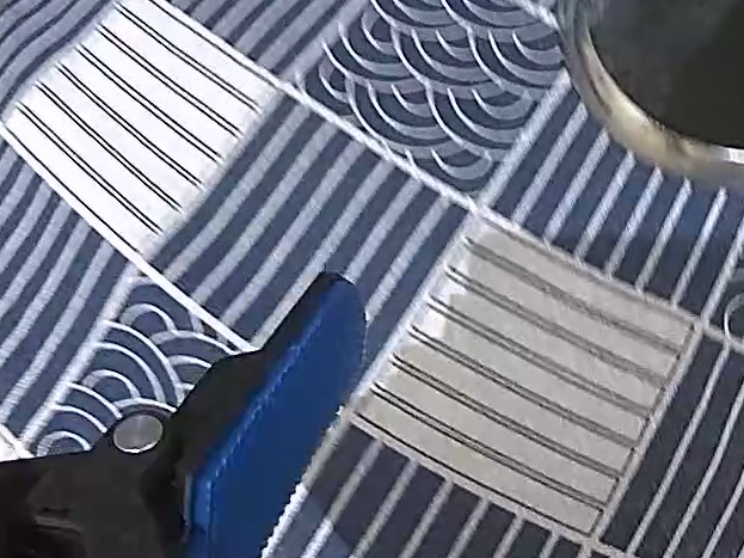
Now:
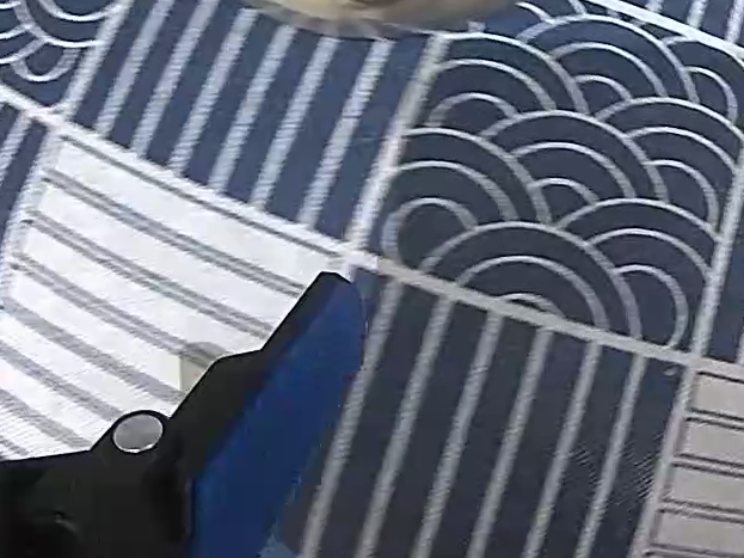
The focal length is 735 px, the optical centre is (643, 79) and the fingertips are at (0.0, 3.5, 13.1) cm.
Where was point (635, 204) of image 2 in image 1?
out of view
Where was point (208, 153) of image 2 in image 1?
[603, 248]
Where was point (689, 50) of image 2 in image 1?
out of view
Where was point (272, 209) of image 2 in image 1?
[651, 291]
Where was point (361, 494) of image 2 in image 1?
[690, 488]
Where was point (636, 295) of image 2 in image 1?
out of view
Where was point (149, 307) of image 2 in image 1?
[551, 348]
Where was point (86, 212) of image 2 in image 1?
[504, 277]
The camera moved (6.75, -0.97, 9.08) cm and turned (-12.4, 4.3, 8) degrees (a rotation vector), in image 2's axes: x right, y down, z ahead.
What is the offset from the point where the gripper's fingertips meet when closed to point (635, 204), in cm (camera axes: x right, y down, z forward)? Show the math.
Match in image 1: out of view, so can't triangulate
Depth by eye ~ 15.9 cm
Right of the camera = (x - centre x) * depth / focal length = (635 - 643) * 15.9 / 735 = -0.2 cm
Down from the camera = (y - centre y) * depth / focal length = (204 - 79) * 15.9 / 735 = 2.7 cm
Offset = (right, down, depth) - fingertips = (-0.2, 2.7, 15.9) - (0.0, 3.5, 13.1) = (-0.2, -0.8, 2.8) cm
If I closed now, would that point be between the fingertips? no
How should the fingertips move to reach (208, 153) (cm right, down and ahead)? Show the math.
Match in image 1: (603, 248)
Lens distortion: too large to triangulate
Depth by eye ~ 13.6 cm
Right of the camera ~ -9.3 cm
Down from the camera ~ 1.6 cm
Offset = (right, down, depth) - fingertips = (-9.3, 1.6, 13.6) - (0.0, 3.5, 13.1) = (-9.3, -1.9, 0.5) cm
If I closed now, would that point be between the fingertips? no
